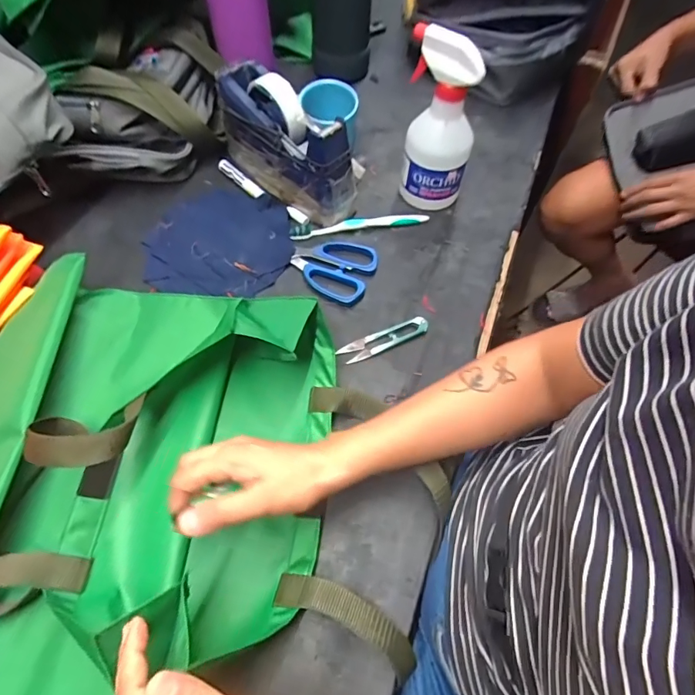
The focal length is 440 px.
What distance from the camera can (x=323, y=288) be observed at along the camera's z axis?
50.8cm

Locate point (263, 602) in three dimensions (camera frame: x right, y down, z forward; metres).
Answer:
(-0.068, 0.205, 0.356)

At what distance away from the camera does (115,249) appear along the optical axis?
561 millimetres

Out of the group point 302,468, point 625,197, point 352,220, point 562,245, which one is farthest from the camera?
point 562,245

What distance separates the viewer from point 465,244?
0.550 m

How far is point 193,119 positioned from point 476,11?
468mm

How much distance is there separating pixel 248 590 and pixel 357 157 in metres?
0.553

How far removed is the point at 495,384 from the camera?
1.164 feet

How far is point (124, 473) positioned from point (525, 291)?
1.384 metres

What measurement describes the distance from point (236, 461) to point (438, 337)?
0.264 metres

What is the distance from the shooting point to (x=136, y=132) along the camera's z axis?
1.832 feet

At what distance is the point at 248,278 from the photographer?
511mm

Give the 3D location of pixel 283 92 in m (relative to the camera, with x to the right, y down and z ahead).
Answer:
(-0.071, -0.286, 0.496)

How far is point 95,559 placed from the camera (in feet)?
1.181

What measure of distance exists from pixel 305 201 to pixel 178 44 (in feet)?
0.967

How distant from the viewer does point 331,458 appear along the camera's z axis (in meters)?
0.339

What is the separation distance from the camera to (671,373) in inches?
8.63

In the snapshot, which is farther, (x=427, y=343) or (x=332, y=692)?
(x=427, y=343)

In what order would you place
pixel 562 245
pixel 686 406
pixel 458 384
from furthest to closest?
pixel 562 245 → pixel 458 384 → pixel 686 406

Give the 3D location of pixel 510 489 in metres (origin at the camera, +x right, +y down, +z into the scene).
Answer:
(0.133, 0.116, 0.359)

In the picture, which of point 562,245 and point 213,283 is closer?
point 213,283

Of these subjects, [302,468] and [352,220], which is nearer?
[302,468]

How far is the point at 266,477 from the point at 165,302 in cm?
27.1
